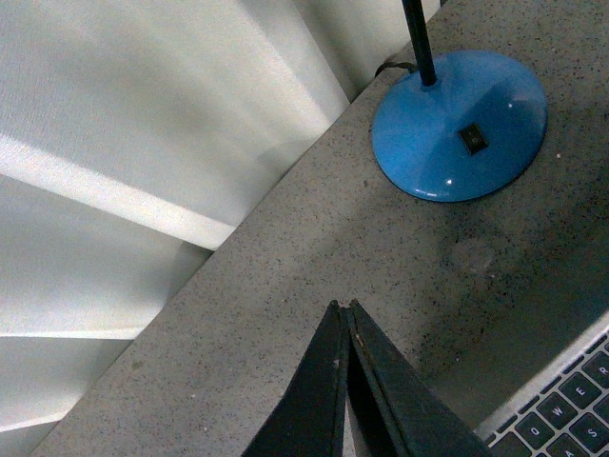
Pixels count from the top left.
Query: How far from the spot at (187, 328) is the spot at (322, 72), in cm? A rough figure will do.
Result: ~28 cm
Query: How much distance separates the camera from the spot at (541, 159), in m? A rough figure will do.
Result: It's roughly 0.29 m from the lens.
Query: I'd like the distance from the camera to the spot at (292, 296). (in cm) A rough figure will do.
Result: Roughly 35 cm from the viewpoint.
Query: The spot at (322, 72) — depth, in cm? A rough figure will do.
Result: The camera is 34 cm from the spot at (322, 72).
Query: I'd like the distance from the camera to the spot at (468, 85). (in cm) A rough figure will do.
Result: Depth: 31 cm.
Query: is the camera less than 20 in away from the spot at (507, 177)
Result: yes
